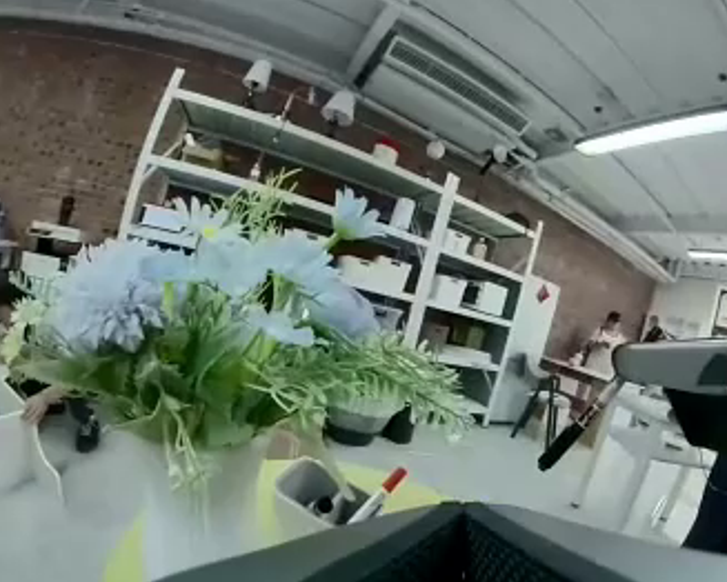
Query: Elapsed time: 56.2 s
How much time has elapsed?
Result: 56.2 seconds
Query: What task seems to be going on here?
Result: It isn't clear, but the camera seems to be held over a table with objects on it, perhaps to pick something up or tidy.
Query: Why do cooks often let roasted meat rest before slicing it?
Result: Resting helps the meat keep more of its juices when it is cut.
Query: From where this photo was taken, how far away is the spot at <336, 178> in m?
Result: About 2.78 m.
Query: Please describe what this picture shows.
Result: A tilted wide-angle view of a workshop-like room shows a vase of pale blue flowers up close, with white shelves, a brick wall and people in the background.
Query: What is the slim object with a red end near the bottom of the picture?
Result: It looks like a marker or pen with a red cap.
